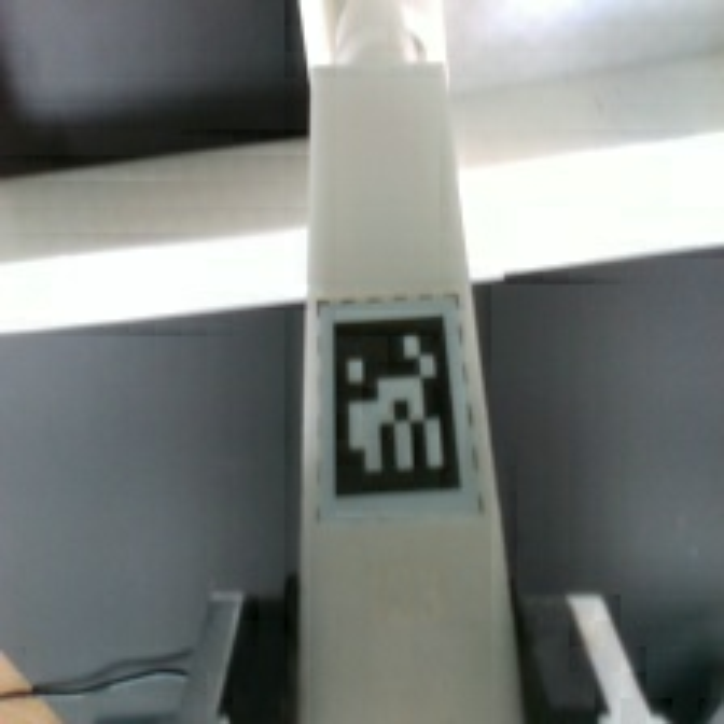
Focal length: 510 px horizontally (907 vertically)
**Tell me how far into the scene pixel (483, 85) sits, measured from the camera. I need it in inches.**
Around 7.4 inches.

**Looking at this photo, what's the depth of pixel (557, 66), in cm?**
Its depth is about 18.7 centimeters.

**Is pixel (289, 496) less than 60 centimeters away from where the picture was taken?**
Yes

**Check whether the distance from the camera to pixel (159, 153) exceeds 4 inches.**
Yes

